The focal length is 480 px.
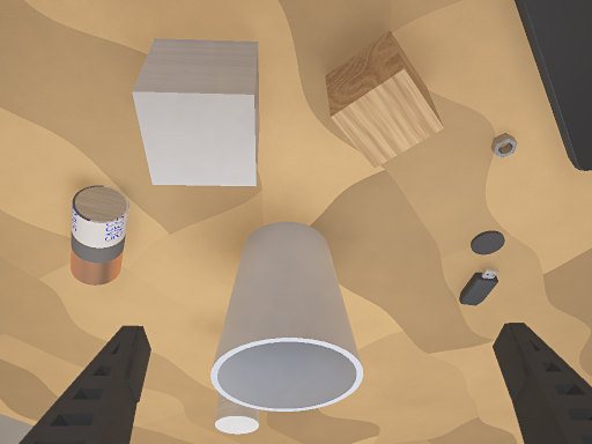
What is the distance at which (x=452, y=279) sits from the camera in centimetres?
30.4

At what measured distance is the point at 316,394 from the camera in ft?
0.82

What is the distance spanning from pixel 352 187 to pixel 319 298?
0.201 ft

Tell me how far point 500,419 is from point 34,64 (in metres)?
0.47

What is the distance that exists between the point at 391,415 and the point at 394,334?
5.47 inches

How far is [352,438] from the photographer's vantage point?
48.3cm

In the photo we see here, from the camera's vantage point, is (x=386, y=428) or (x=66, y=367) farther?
(x=386, y=428)

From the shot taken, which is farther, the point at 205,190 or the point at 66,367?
the point at 66,367

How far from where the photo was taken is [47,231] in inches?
10.48

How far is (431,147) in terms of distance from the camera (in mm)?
232

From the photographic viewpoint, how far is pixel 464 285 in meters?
0.31

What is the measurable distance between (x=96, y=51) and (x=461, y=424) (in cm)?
44.7

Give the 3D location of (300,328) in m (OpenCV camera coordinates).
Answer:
(0.002, 0.045, 0.206)

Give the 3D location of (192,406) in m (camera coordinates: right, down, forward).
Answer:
(-0.091, 0.162, 0.423)

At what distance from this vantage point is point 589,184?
25.1 centimetres

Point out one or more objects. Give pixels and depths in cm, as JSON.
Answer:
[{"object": "coin", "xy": [487, 242], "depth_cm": 27.7}, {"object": "battery", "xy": [98, 234], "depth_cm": 23.2}, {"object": "nut", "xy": [504, 149], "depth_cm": 23.1}, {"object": "cup", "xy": [286, 309], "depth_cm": 21.4}, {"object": "cube", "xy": [382, 102], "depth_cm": 17.8}, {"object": "plug", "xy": [479, 287], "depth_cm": 30.0}]

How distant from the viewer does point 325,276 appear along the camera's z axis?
0.24 metres

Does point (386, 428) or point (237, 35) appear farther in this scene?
point (386, 428)
